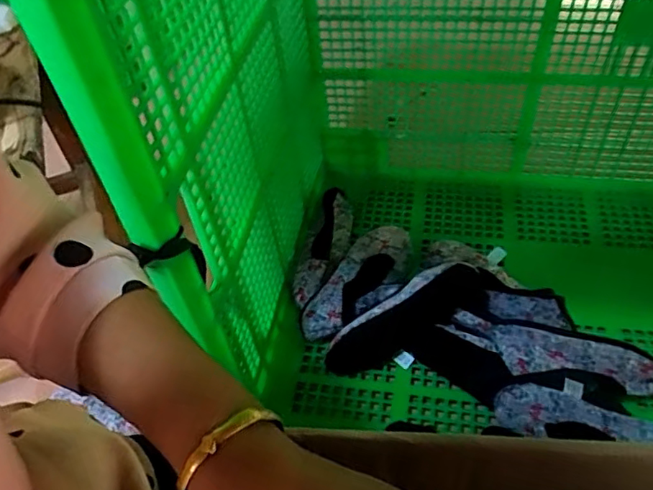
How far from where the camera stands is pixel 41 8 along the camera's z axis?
32.0cm

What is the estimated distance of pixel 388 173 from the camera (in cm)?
103.1

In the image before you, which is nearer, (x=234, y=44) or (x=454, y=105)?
(x=234, y=44)

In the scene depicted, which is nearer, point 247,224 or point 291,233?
point 247,224

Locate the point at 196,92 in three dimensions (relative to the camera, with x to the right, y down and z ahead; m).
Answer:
(-0.118, -0.139, 0.514)

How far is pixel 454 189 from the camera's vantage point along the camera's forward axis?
39.81 inches

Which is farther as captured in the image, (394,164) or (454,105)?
(394,164)

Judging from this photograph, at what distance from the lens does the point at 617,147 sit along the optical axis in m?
0.903

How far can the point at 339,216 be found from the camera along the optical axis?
93.5cm

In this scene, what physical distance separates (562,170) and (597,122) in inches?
4.42

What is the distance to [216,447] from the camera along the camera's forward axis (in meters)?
0.219

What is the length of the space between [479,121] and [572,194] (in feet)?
0.735

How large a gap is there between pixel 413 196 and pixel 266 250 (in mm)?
359

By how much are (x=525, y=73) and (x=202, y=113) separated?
54.0cm

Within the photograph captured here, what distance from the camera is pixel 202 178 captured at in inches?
21.35

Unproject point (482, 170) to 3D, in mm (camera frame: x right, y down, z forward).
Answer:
(281, -133, 999)

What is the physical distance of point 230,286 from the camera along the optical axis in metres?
0.643

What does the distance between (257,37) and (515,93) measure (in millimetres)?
429

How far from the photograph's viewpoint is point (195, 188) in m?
0.528

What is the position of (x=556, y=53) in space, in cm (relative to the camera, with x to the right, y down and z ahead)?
(33.5, -27.9, 81.0)

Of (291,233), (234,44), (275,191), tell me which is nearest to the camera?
(234,44)

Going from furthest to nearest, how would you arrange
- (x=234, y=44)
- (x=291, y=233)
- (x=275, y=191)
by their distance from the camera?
(x=291, y=233)
(x=275, y=191)
(x=234, y=44)

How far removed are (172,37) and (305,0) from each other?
0.429 m
